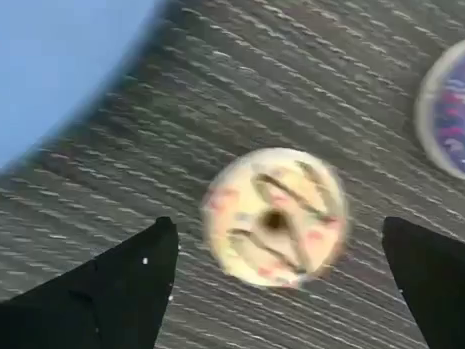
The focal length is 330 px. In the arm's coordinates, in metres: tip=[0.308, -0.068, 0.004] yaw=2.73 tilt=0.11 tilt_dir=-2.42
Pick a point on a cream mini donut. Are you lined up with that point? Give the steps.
Cream mini donut: pixel (274, 216)
Spot straight below the gripper: (284, 232)
Offset right in the image ≈ -0.003 m
Offset up in the image ≈ 0.005 m
Image right, in the arm's axes = (cos(yaw), sin(yaw)) = (cos(2.73), sin(2.73)) = (-0.916, 0.400)
Image up, in the arm's axes = (-sin(yaw), cos(yaw)) = (-0.400, -0.916)
Move = offset right × image right + offset up × image up = -0.003 × (-0.916, 0.400) + 0.005 × (-0.400, -0.916) = (0.001, -0.006) m
New position = tip + move = (0.308, -0.068) + (0.001, -0.006) = (0.309, -0.074) m
Distance to move = √(0.001² + (-0.006)²) = 0.006 m
Lined up (within 0.02 m)? 0.006 < 0.02, so yes
